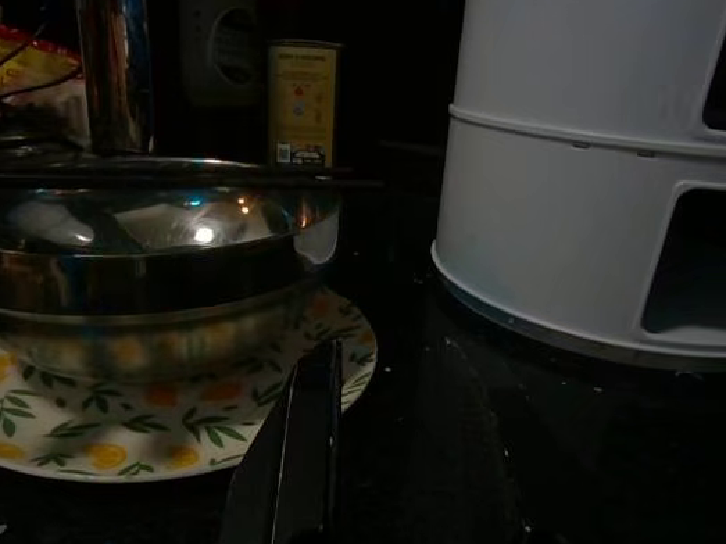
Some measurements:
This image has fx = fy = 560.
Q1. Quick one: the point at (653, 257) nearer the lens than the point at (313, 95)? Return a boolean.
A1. true

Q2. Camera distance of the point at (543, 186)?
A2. 291 millimeters

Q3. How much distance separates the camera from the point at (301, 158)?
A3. 571 millimeters

